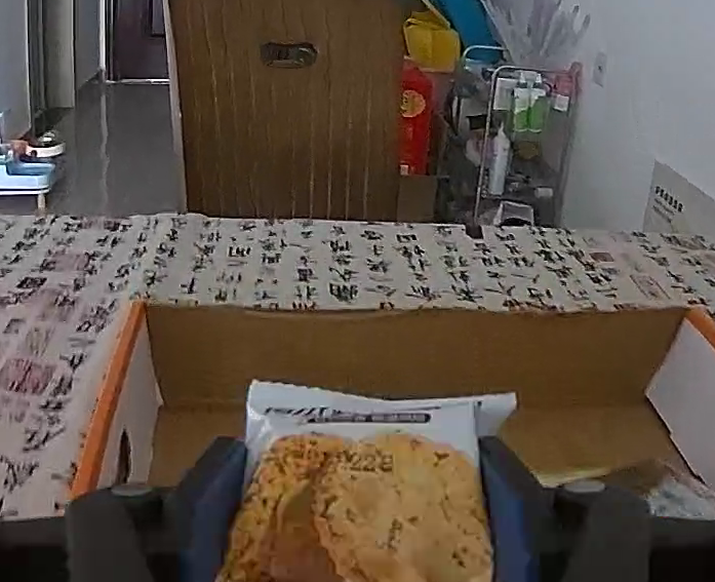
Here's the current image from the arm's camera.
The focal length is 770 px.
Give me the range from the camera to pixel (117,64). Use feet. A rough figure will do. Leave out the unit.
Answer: 14
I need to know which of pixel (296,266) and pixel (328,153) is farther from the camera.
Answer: pixel (328,153)
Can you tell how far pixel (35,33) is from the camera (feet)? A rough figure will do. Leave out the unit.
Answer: 11
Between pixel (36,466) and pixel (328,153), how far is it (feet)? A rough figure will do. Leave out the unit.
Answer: 3
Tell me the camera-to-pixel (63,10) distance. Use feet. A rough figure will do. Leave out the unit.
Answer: 12
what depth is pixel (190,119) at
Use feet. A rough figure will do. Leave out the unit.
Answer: 4
